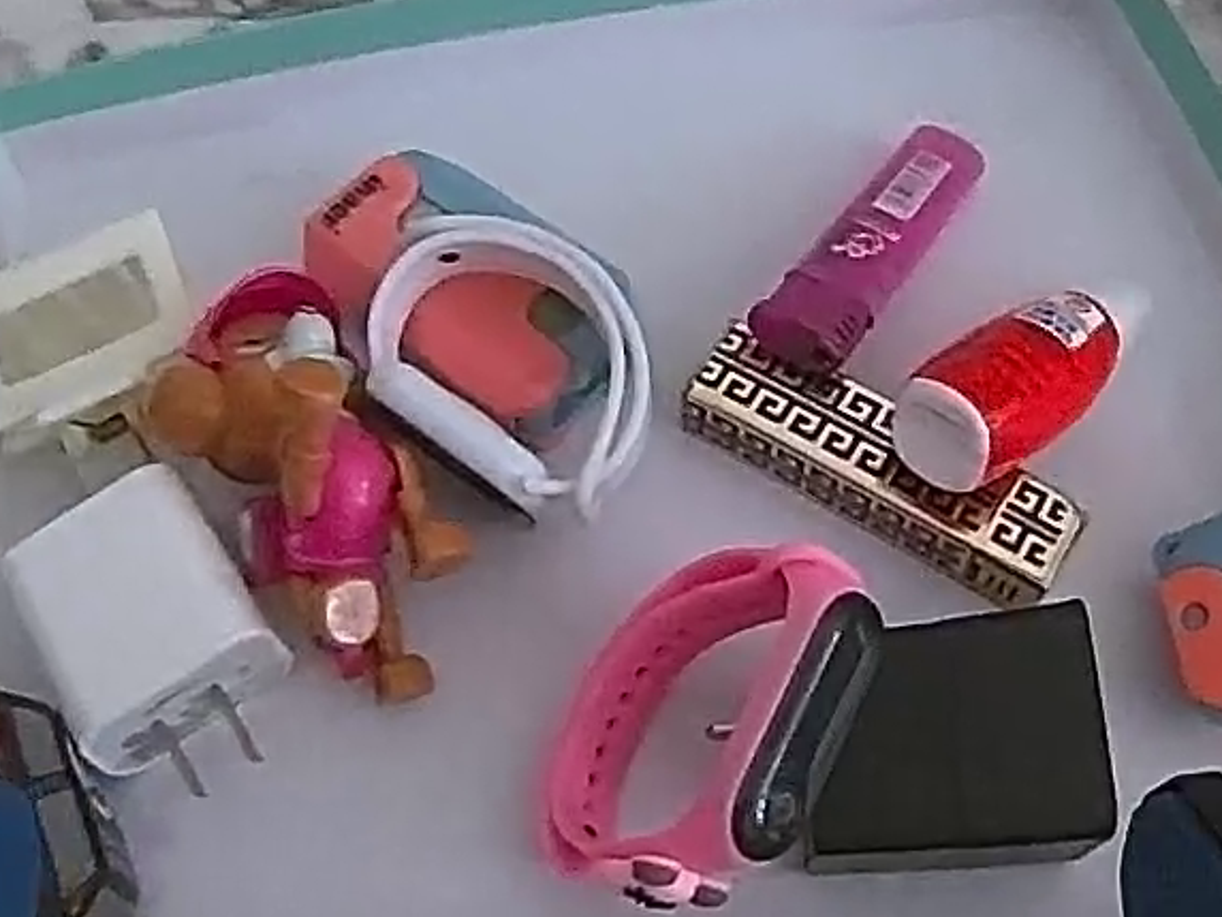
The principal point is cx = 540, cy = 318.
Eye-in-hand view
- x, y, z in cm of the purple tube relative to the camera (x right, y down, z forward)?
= (6.3, -3.2, 26.3)
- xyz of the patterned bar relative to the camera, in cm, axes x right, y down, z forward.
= (5.6, 2.0, 24.1)
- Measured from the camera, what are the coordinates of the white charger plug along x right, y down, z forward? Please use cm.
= (-7.5, 4.0, 22.2)
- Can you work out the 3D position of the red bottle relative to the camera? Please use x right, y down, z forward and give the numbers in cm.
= (8.1, -0.3, 22.7)
